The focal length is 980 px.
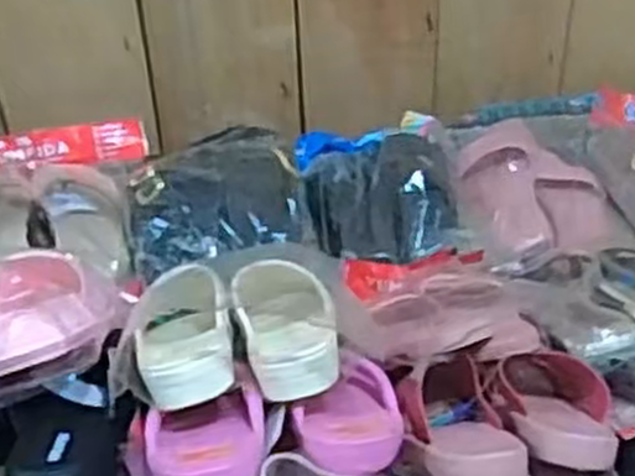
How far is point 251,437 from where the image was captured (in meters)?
0.79

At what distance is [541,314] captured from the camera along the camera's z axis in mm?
926

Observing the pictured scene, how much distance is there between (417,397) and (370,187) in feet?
1.28

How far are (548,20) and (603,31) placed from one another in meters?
0.09

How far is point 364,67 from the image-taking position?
1361mm

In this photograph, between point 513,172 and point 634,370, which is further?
point 513,172

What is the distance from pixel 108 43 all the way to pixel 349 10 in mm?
314

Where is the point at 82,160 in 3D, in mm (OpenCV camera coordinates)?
(-286, -95, 1259)

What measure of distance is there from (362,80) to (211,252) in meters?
0.43

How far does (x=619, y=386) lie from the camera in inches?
33.03

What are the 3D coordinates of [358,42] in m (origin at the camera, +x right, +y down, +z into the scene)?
(0.057, -0.264, 1.343)

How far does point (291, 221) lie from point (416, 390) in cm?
33.4

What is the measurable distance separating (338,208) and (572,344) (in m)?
0.35

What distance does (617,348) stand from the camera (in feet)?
2.91

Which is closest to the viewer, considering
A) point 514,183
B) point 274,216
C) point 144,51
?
point 274,216

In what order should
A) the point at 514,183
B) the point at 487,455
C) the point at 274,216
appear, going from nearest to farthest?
1. the point at 487,455
2. the point at 274,216
3. the point at 514,183

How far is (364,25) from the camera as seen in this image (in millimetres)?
1332

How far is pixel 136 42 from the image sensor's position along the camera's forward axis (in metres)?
1.32

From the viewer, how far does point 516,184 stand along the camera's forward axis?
1177 mm

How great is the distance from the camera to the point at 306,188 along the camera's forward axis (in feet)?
3.80

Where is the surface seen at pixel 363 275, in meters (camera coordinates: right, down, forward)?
(0.050, 0.040, 1.064)

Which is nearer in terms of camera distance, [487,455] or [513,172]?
[487,455]

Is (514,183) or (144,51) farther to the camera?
(144,51)
